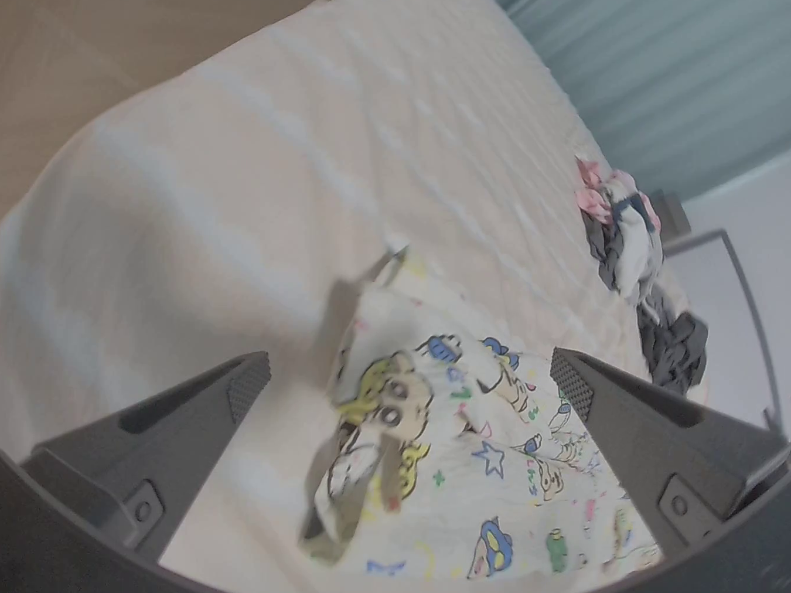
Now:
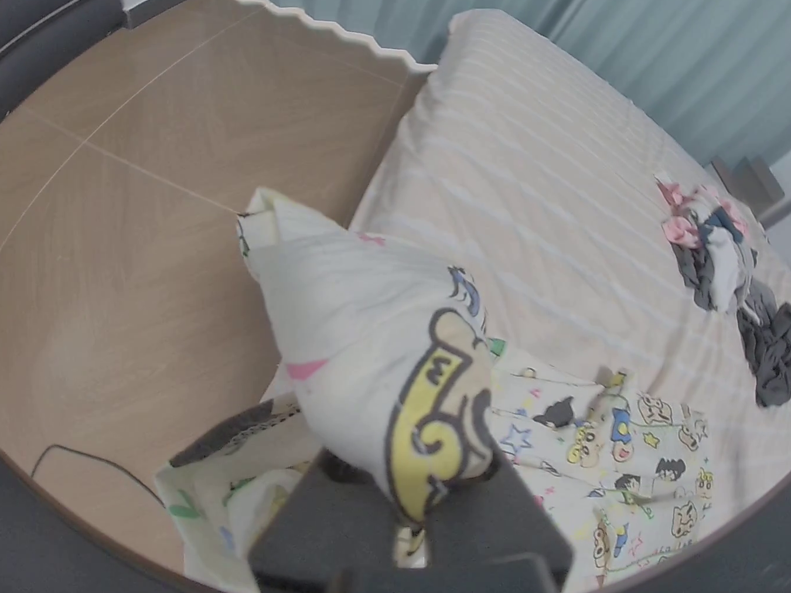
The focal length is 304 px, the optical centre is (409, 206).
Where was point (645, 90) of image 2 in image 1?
[585, 94]
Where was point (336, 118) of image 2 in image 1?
[265, 21]
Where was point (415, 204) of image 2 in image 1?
[297, 24]
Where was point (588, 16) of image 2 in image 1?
[550, 6]
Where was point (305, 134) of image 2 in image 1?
[226, 25]
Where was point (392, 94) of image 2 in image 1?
hidden
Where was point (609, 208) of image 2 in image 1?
[525, 145]
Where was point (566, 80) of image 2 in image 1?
[510, 42]
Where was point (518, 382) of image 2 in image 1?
[365, 245]
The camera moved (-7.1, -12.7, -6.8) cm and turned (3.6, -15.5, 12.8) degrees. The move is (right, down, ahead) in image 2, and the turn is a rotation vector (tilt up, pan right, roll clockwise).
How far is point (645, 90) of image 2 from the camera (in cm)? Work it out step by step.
In image 1: (585, 94)
Lens distortion: too large to triangulate
Depth by eye: about 116.3 cm
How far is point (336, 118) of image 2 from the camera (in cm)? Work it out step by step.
In image 1: (265, 21)
Lens distortion: too large to triangulate
Depth by eye: about 99.9 cm
